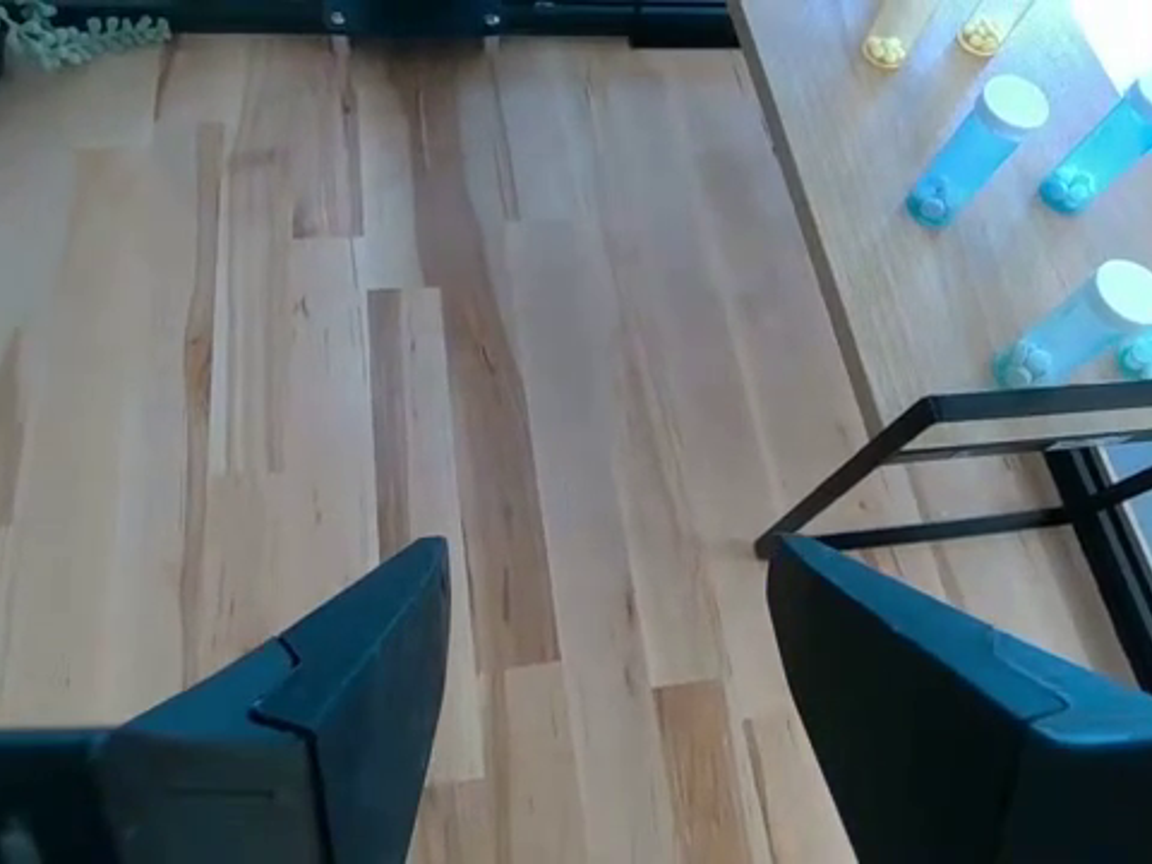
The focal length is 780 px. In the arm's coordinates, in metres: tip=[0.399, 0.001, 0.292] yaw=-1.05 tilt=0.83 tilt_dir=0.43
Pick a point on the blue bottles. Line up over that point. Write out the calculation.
Blue bottles: at (1110, 306)
Spot straight below the gripper: (507, 747)
Gap right in the picture ≈ 0.192 m
Gap up in the picture ≈ 0.125 m
Picture right, in the arm's axes = (cos(yaw), sin(yaw)) = (cos(-1.05), sin(-1.05)) = (0.498, -0.867)
Picture up, in the arm's axes = (-sin(yaw), cos(yaw)) = (0.867, 0.498)
Move = gap right · picture right + gap up · picture up = 0.192 · (0.498, -0.867) + 0.125 · (0.867, 0.498) = (0.204, -0.104) m
Goal = tip + move = (0.399, 0.001) + (0.204, -0.104) = (0.603, -0.103) m
Distance to move = √(0.204² + (-0.104)²) = 0.229 m
Already lined up (within 0.02 m)? 0.229 ≥ 0.02, so no
